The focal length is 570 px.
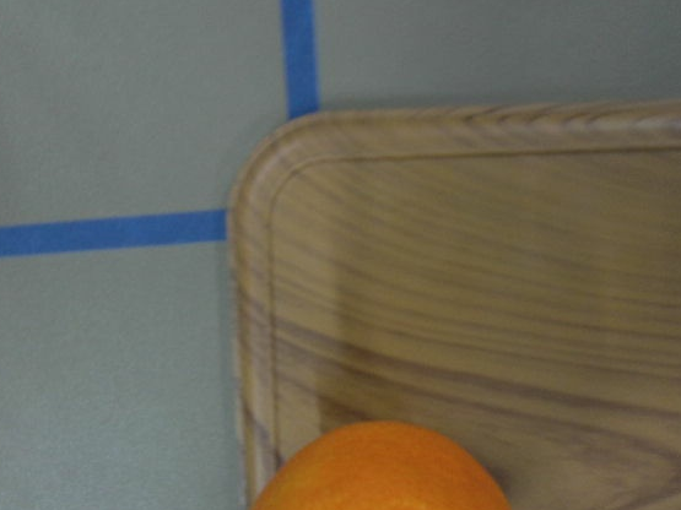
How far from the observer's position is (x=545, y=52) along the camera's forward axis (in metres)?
0.17

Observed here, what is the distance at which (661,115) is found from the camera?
0.543 feet

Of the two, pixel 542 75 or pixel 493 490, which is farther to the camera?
pixel 542 75

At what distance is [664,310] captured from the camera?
0.17m

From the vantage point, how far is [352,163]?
0.554 feet

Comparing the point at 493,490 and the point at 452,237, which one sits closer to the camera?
the point at 493,490

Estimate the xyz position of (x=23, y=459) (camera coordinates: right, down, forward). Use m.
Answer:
(-0.108, 0.070, 0.194)

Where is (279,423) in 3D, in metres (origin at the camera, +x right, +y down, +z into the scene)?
(-0.019, 0.053, 0.179)

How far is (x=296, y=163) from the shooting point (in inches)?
6.69

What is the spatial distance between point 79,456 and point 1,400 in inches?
1.27

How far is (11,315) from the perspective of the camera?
0.617ft

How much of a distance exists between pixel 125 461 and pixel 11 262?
0.08 metres

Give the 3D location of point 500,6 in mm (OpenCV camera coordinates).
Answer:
(48, -75, 172)

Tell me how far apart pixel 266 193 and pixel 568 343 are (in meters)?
0.10

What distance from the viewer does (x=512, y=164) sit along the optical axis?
0.547ft

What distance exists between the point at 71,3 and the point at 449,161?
0.414 feet

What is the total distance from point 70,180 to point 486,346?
14.0cm

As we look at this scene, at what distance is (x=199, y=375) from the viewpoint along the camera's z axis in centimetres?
18.9

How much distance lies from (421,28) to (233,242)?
8.7 centimetres

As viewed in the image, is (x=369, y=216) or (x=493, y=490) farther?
(x=369, y=216)

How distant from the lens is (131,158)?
18.1 cm
